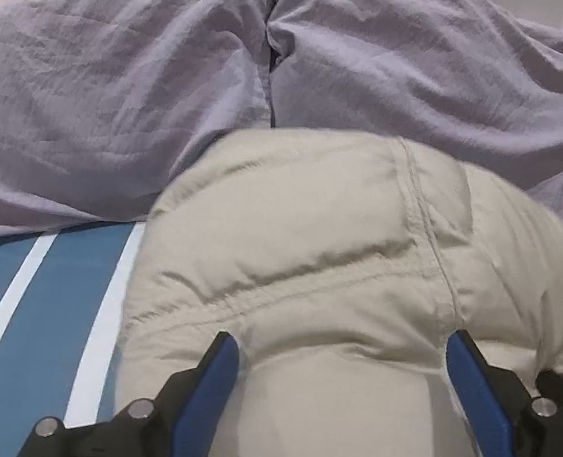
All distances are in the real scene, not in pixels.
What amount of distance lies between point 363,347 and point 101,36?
1.255 ft

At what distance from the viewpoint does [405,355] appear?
119mm

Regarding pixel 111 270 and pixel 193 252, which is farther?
pixel 111 270

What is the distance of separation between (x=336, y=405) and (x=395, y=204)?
81 mm

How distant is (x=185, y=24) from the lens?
1.054 ft

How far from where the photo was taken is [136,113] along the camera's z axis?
1.110 ft

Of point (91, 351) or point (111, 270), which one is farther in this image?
point (111, 270)

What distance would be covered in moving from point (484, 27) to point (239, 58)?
278 millimetres

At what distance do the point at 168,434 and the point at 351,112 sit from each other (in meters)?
0.330

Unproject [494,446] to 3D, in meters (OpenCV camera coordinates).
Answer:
(0.049, 0.053, 0.062)

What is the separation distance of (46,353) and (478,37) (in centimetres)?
52.9

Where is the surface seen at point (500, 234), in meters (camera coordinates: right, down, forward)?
(0.097, 0.002, 0.138)

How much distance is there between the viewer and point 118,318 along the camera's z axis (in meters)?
0.283

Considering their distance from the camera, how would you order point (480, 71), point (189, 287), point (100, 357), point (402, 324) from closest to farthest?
point (402, 324), point (189, 287), point (100, 357), point (480, 71)

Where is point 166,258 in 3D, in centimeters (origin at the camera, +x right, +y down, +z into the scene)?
(-5.2, 1.3, 15.4)

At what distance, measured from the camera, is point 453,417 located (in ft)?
0.325

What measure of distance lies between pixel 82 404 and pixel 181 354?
16.3 cm

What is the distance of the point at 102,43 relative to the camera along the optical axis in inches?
12.11

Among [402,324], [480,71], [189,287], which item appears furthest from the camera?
[480,71]

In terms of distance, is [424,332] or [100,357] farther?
[100,357]

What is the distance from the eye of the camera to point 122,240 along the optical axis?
367mm

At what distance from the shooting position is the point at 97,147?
1.113 ft

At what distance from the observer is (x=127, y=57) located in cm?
32.1
